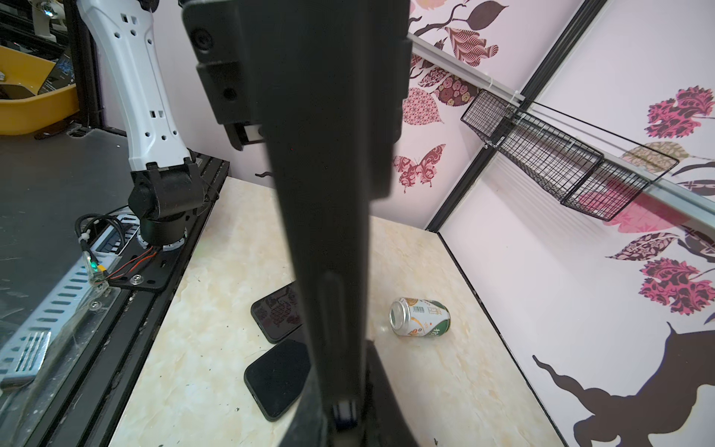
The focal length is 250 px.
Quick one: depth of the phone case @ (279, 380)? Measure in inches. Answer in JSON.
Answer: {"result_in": 13.7}
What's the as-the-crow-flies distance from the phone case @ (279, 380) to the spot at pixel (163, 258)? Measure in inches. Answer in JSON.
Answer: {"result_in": 10.2}
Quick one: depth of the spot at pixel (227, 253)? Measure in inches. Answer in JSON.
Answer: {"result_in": 18.9}
